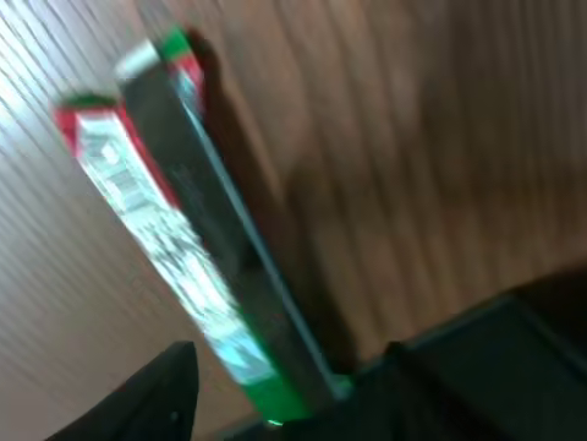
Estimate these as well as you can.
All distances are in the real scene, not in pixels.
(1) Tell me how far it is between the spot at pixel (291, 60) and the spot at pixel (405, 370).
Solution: Roughly 83 mm
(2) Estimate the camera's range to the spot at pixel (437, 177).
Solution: Roughly 133 mm
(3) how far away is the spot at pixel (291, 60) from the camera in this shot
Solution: Roughly 109 mm
